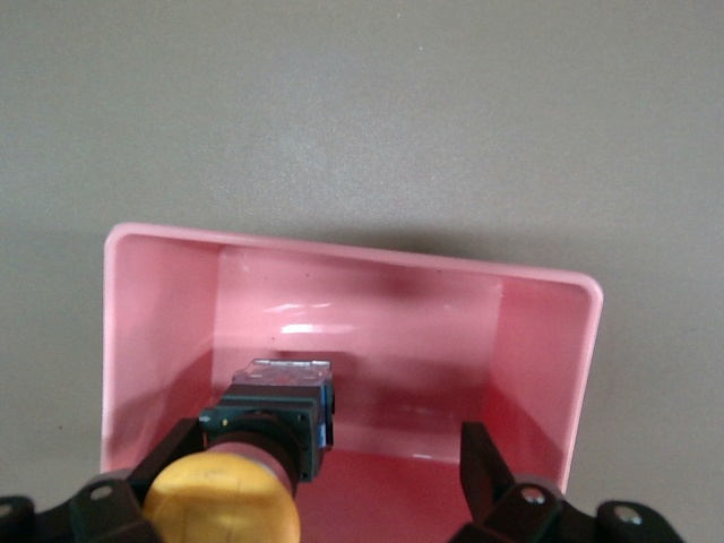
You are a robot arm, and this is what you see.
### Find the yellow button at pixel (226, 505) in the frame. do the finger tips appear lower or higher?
higher

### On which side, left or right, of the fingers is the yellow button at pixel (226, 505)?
left

